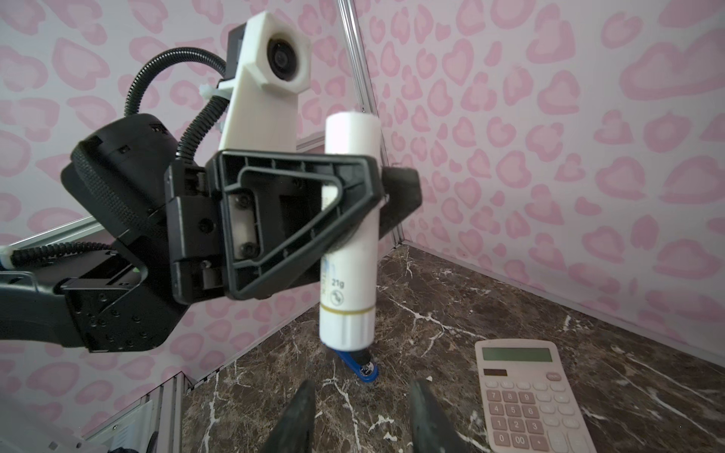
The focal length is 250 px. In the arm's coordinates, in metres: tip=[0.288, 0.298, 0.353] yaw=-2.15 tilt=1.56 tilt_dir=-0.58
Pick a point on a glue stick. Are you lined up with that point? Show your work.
Glue stick: at (347, 313)
Where the gripper would land, going straight down: below the picture
Offset right in the picture ≈ 0.000 m
Offset up in the picture ≈ 0.014 m
Picture right, in the arm's axes = (cos(yaw), sin(yaw)) = (cos(-2.15), sin(-2.15)) = (-0.547, -0.837)
Picture up, in the arm's axes = (-sin(yaw), cos(yaw)) = (0.837, -0.547)
Move = offset right · picture right + offset up · picture up = 0.000 · (-0.547, -0.837) + 0.014 · (0.837, -0.547) = (0.012, -0.008) m
Goal = tip + move = (0.288, 0.298) + (0.012, -0.008) = (0.300, 0.290) m
Length of the move = √(0.012² + (-0.008)²) = 0.014 m
Lined up (within 0.02 m)? 0.014 < 0.02, so yes
